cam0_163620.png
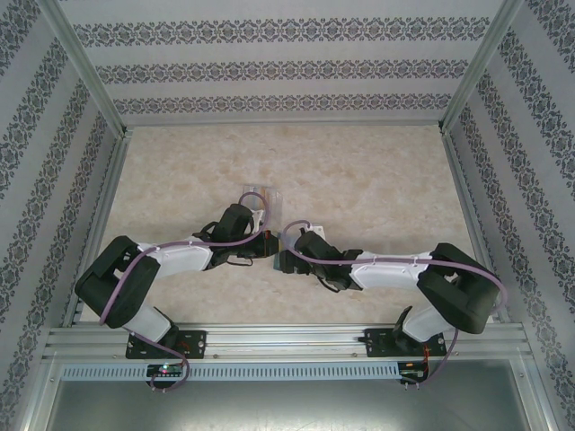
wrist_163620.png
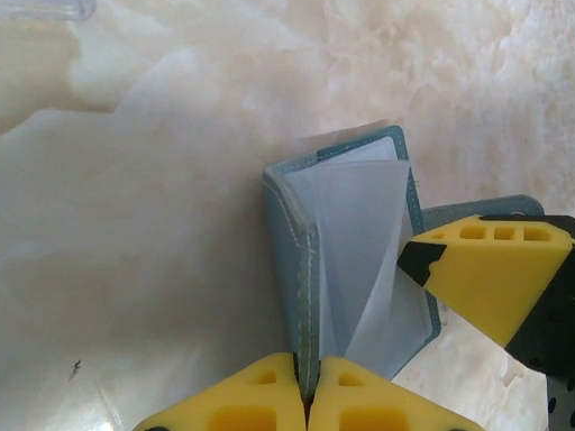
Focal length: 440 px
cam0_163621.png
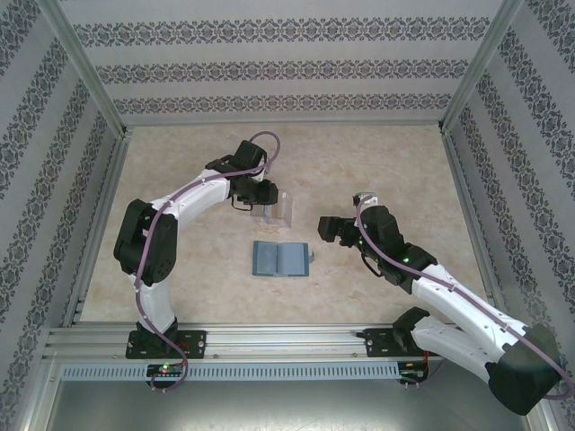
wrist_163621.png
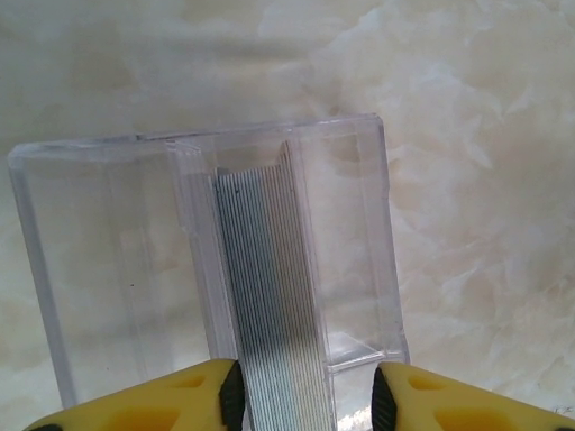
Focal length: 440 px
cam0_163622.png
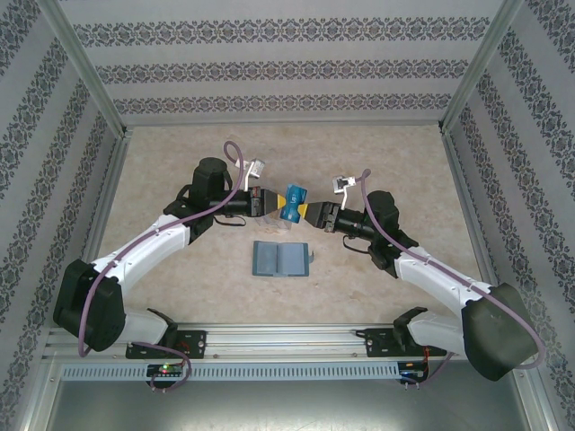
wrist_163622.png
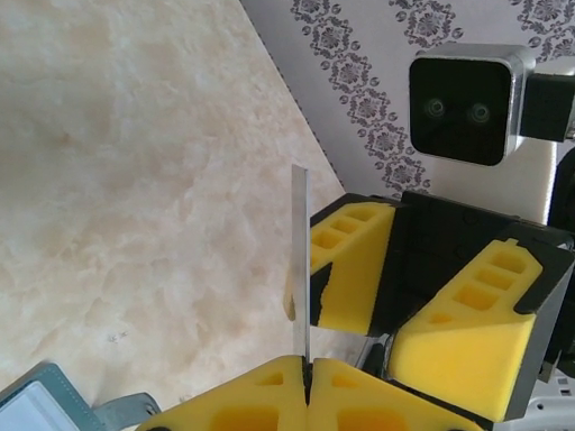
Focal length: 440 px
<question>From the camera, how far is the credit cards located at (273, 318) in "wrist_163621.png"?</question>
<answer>0.107m</answer>
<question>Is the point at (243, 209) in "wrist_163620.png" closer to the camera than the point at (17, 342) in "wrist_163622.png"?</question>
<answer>yes</answer>
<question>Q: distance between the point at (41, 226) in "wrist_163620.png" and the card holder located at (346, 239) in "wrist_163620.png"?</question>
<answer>0.100m</answer>
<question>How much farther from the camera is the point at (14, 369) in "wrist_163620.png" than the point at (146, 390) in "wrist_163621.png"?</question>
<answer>0.027m</answer>
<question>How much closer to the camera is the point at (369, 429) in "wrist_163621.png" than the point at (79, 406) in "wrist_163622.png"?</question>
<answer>0.075m</answer>
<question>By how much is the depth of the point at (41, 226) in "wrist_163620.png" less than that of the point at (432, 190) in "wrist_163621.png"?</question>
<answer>0.092m</answer>
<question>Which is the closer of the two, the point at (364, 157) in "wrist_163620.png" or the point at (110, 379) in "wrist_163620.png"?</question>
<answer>the point at (110, 379) in "wrist_163620.png"</answer>
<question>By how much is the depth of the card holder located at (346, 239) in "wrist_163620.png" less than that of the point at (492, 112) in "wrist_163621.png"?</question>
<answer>0.041m</answer>
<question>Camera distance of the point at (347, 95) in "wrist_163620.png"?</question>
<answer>0.181m</answer>
